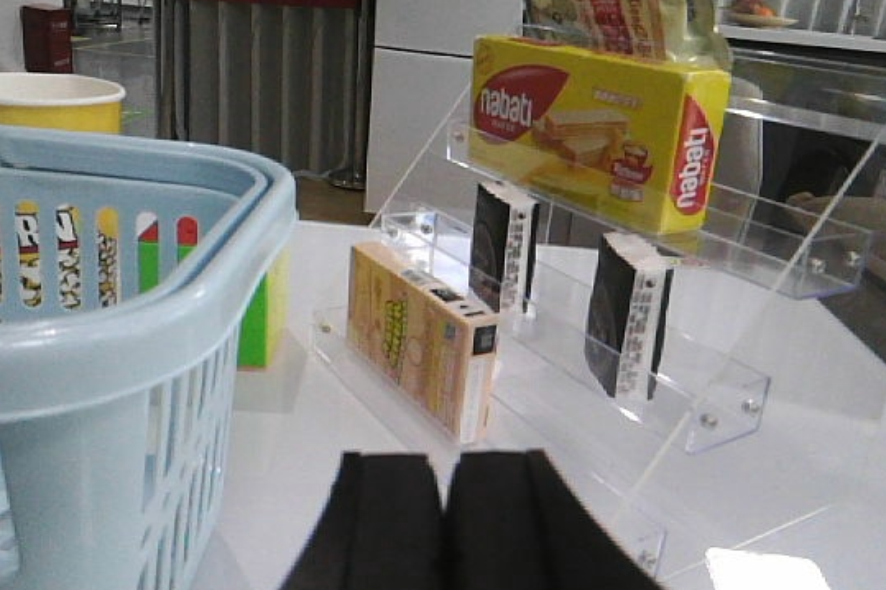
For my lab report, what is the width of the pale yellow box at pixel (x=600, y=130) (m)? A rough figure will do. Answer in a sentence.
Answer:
It measures about 0.09 m.
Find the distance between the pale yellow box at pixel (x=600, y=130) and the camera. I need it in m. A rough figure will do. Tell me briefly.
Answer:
Approximately 0.48 m.
